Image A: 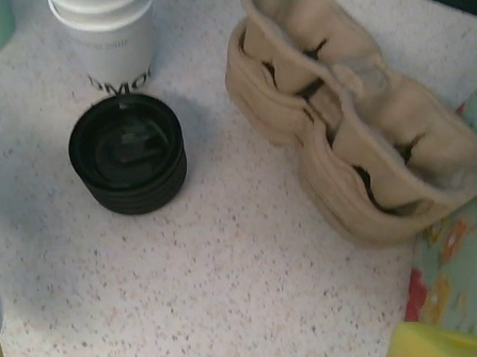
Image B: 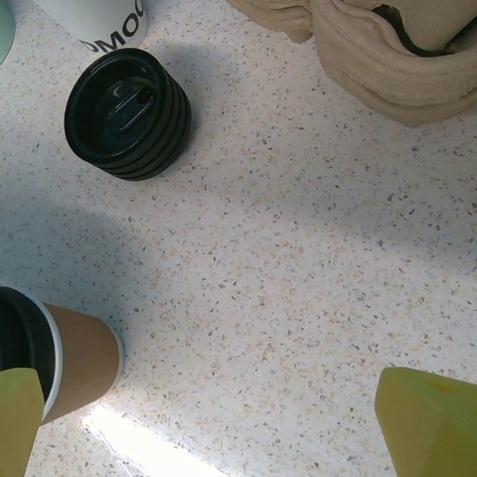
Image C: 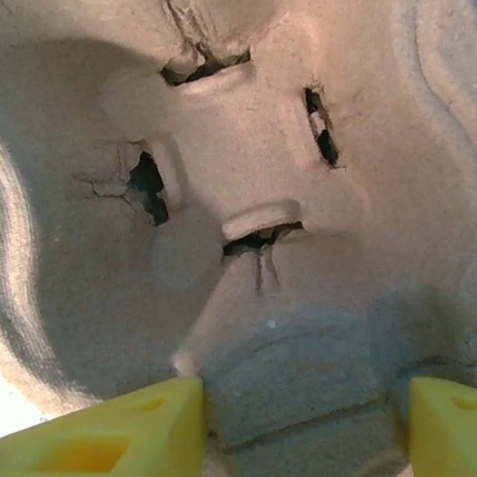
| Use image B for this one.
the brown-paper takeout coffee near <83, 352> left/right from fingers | left: 7.6 cm |
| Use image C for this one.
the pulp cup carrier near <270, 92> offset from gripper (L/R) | left: 0.9 cm |
